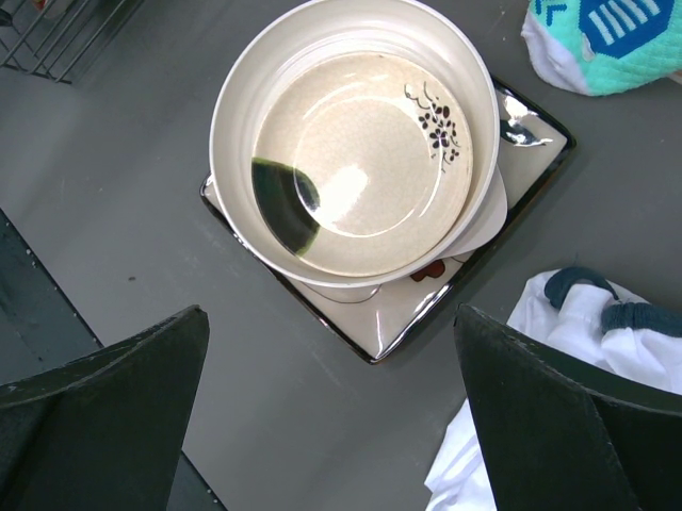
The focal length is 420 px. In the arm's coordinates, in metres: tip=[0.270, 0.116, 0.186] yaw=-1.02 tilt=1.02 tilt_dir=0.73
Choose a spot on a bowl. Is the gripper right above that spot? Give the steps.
Bowl: pixel (323, 31)
Where the gripper would land: (392, 312)
Offset right in the image ≈ -0.040 m
Offset up in the image ≈ 0.196 m
Image right, in the arm's axes = (cos(yaw), sin(yaw)) = (cos(-1.02), sin(-1.02)) = (0.523, -0.852)
Image up, in the arm's axes = (-sin(yaw), cos(yaw)) = (0.852, 0.523)
Move = offset right × image right + offset up × image up = -0.040 × (0.523, -0.852) + 0.196 × (0.852, 0.523) = (0.146, 0.137) m
Target = tip + move = (0.270, 0.116) + (0.146, 0.137) = (0.416, 0.253) m
Distance to move = √(0.146² + 0.137²) = 0.200 m
Lined up (within 0.02 m)? 0.200 ≥ 0.02, so no
